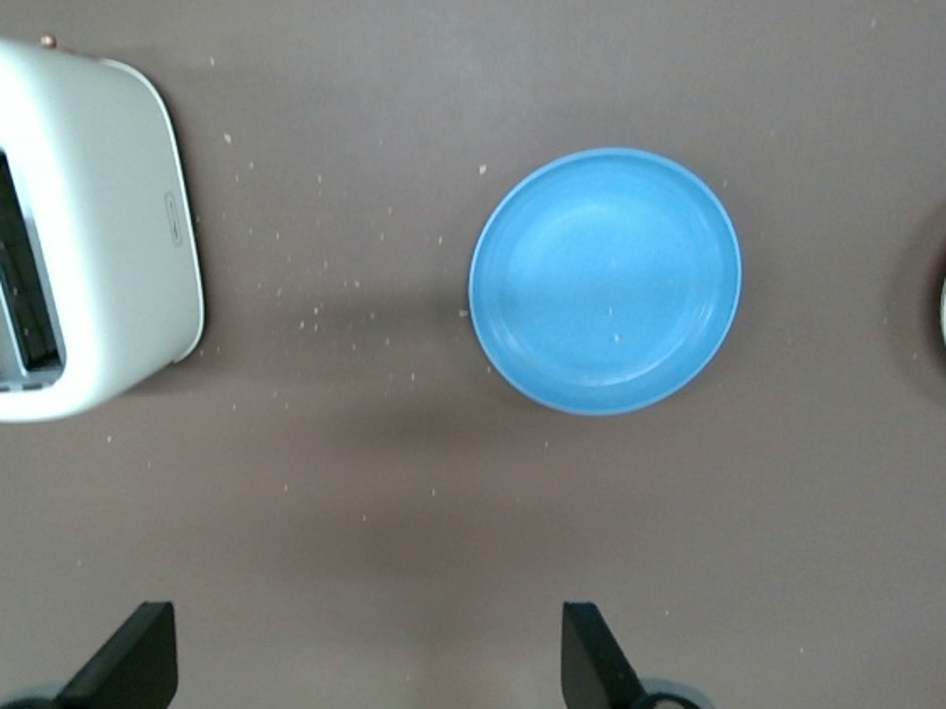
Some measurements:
Q1. What's the distance from the claw tips to the white toaster?
A1. around 32.9 cm

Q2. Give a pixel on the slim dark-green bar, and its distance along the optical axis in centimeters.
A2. I can't see the slim dark-green bar here.

